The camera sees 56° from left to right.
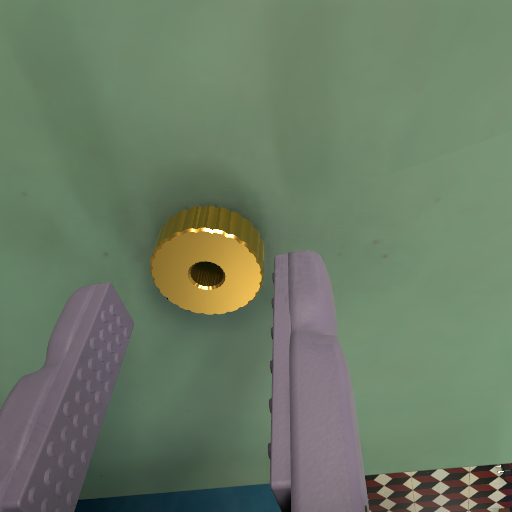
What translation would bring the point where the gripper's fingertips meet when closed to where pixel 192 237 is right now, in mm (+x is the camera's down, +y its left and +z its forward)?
(-10, 21, 1)

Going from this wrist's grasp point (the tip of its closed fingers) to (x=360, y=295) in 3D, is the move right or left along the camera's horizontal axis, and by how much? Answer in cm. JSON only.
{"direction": "right", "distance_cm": 2.6}

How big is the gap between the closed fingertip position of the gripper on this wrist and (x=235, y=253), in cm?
1.3

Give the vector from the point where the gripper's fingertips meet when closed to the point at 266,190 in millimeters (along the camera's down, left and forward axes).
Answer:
(-22, 3, 4)

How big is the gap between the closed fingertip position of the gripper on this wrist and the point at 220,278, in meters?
0.019

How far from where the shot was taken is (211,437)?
0.645ft

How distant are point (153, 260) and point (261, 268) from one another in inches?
1.10

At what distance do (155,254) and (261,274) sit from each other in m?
0.028

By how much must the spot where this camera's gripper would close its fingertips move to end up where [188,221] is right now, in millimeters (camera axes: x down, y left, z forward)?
(-14, 22, 3)

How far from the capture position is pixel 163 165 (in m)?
0.120

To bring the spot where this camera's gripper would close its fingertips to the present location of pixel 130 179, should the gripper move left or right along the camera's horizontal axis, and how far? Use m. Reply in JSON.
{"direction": "left", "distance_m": 0.037}

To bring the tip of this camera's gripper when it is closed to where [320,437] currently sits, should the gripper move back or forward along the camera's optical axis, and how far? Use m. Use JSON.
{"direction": "back", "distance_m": 0.044}

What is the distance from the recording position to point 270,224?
13.0 centimetres

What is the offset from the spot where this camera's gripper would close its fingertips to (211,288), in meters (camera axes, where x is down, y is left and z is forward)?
(0.003, 0.017, 0.012)

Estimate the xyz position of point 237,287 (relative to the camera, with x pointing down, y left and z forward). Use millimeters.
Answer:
(8, 5, 129)

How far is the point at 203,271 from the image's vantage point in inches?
5.30

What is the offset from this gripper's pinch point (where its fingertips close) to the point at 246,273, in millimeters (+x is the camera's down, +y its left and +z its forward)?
(-1, 8, 8)

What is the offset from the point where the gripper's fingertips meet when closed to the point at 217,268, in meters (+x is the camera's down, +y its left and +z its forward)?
(-0.002, 0.016, 0.017)

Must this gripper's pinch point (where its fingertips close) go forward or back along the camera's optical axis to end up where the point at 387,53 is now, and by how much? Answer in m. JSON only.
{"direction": "back", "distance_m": 0.017}

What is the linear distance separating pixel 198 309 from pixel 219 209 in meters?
0.029
